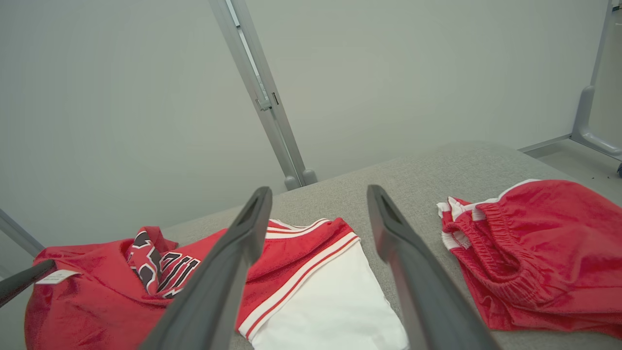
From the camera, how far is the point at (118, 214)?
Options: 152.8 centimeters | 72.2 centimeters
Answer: 72.2 centimeters
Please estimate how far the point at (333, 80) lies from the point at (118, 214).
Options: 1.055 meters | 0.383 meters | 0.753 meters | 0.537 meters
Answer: 0.753 meters
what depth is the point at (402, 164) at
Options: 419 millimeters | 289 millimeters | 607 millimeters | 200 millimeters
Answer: 419 millimeters
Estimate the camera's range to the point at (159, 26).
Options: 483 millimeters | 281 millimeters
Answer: 483 millimeters
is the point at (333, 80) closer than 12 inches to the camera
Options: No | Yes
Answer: No
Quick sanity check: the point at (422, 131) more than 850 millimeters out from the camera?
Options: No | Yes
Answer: No
